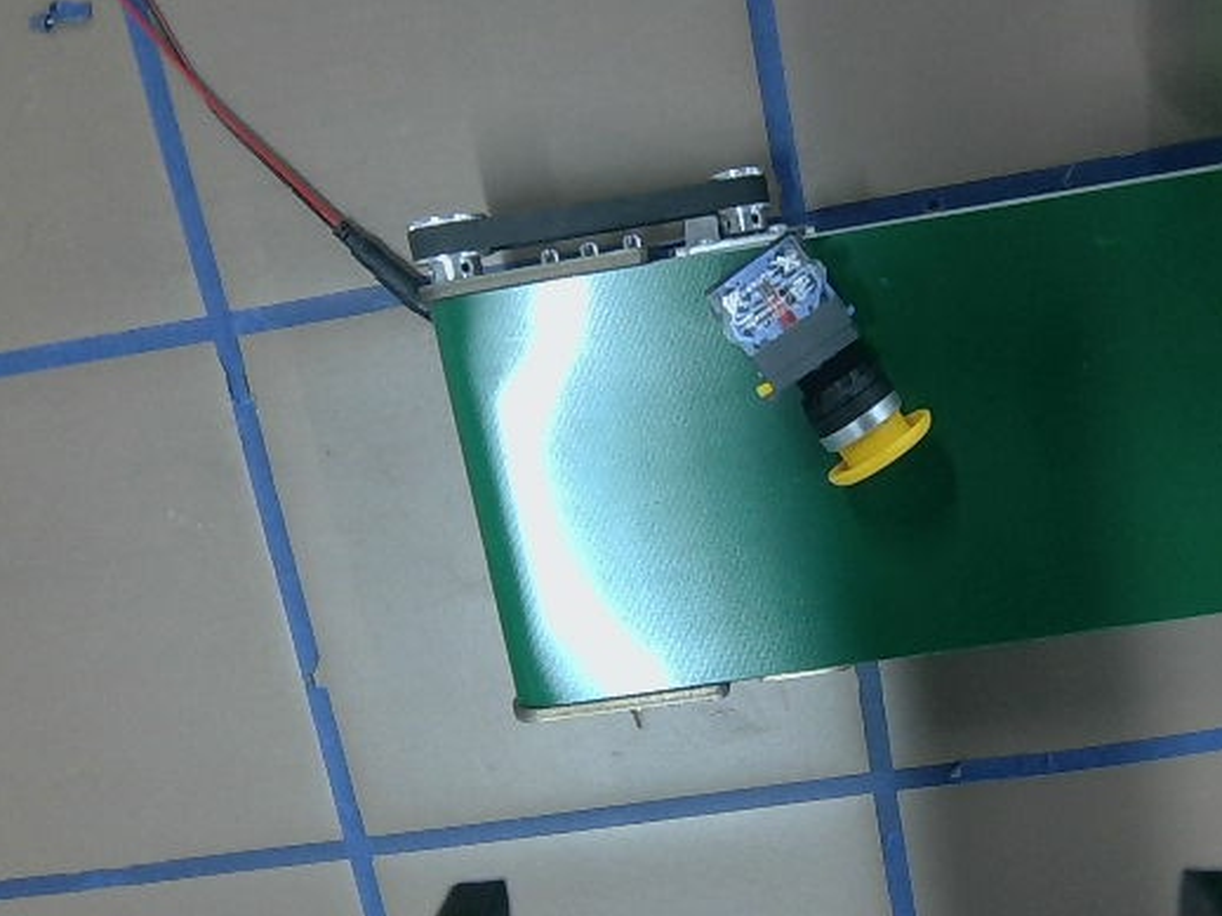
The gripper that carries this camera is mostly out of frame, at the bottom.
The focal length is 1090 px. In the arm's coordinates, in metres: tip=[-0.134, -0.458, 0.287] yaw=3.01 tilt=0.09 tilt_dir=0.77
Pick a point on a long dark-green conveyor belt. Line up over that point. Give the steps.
Long dark-green conveyor belt: at (674, 540)
Where the gripper would land: (824, 557)
Offset right in the picture: about -0.052 m
Offset up in the picture: about 0.006 m
Picture right, in the arm's axes = (cos(yaw), sin(yaw)) = (cos(3.01), sin(3.01)) = (-0.991, 0.131)
Picture up, in the arm's axes = (-sin(yaw), cos(yaw)) = (-0.131, -0.991)
Move = offset right * picture right + offset up * picture up = -0.052 * (-0.991, 0.131) + 0.006 * (-0.131, -0.991) = (0.051, -0.013) m
New position = tip + move = (-0.134, -0.458) + (0.051, -0.013) = (-0.083, -0.471) m
Length of the move = sqrt(0.051^2 + (-0.013)^2) = 0.053 m
Lined up before moving (within 0.02 m)? 0.053 >= 0.02, so no
